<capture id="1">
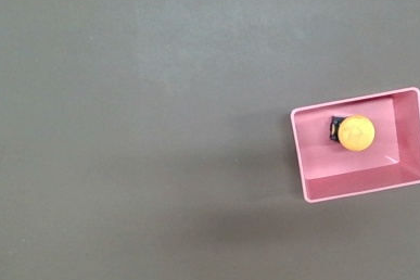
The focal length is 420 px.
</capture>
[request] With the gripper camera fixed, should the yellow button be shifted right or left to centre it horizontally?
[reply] left
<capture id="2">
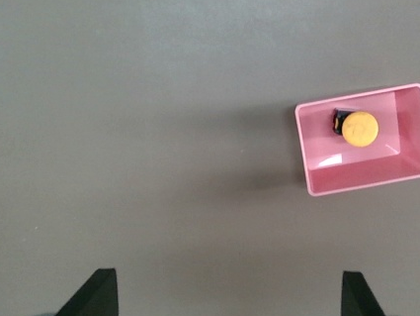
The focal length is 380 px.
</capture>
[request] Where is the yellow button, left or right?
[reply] right
